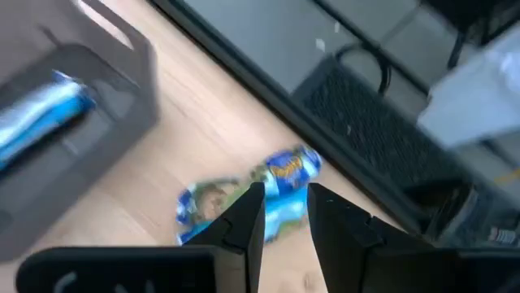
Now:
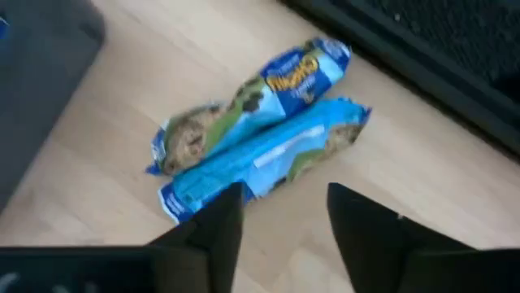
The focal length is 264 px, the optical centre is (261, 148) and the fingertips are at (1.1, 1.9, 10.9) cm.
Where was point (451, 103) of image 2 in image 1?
[380, 198]
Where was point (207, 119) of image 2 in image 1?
[229, 188]
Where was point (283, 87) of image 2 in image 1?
[280, 175]
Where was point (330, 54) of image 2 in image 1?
[309, 157]
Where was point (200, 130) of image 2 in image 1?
[223, 195]
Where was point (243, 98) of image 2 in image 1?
[255, 177]
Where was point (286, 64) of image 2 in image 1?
[282, 160]
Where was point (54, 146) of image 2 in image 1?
[97, 193]
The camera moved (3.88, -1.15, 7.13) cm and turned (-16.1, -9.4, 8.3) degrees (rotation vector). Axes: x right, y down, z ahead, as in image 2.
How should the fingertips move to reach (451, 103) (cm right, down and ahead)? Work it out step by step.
Same point in image 1: (380, 198)
Lens distortion: small
Corrected for the turn = (380, 198) rotated by (16.1, 9.4, -8.3) degrees = (437, 102)
Parallax in x = 437 - 451 = -14 px
Pixels from centre = 437 - 261 = 176 px
Depth = (focal length × move right - pixels from centre × move ahead) / parallax = (264 × 3.88 - 176 × 7.13) / (-14) = (1024.32 - 1254.88) / (-14) = -230.56 / (-14) = 16.5 cm
Right of the camera ≈ 12.1 cm
Down from the camera ≈ -2.8 cm
From the fingertips = (right, down, depth) - fingertips = (12.1, -2.8, 16.5) - (1.1, 1.9, 10.9) = (11.0, -4.7, 5.6) cm
Would the fingertips close on that exact spot? no
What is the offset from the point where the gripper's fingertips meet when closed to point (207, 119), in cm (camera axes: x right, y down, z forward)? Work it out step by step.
Same point in image 1: (229, 188)
Lens distortion: small
Corrected for the turn = (229, 188) rotated by (16.1, 9.4, -8.3) degrees = (273, 114)
Parallax in x = 273 - 207 = 66 px
Pixels from centre = 273 - 261 = 12 px
Depth = (focal length × move right - pixels from centre × move ahead) / parallax = (264 × 3.88 - 12 × 7.13) / 66 = (1024.32 - 85.56) / 66 = 938.76 / 66 = 14.2 cm
Right of the camera = (x - centre x) × depth / focal length = (207 - 261) × 14.2 / 264 = -2.9 cm
Down from the camera = (y - centre y) × depth / focal length = (119 - 148) × 14.2 / 264 = -1.6 cm
From the fingertips = (right, down, depth) - fingertips = (-2.9, -1.6, 14.2) - (1.1, 1.9, 10.9) = (-4.0, -3.5, 3.3) cm
Would the fingertips close on that exact spot? no
